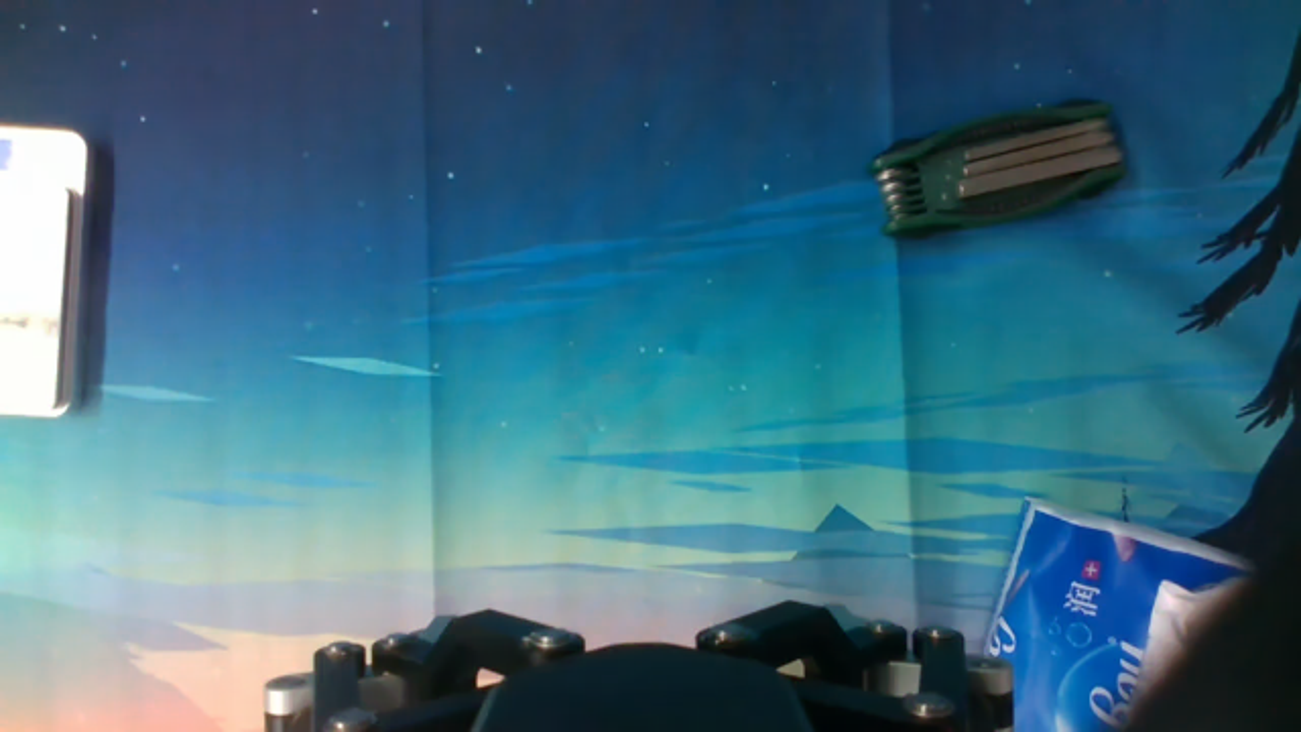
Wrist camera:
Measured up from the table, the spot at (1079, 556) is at 1.5 inches.
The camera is 16.4 inches above the table.
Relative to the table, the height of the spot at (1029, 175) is 0.7 inches.
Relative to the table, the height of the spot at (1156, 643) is 1.8 inches.
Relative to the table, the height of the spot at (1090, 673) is 1.7 inches.
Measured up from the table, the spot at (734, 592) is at 0.0 inches.
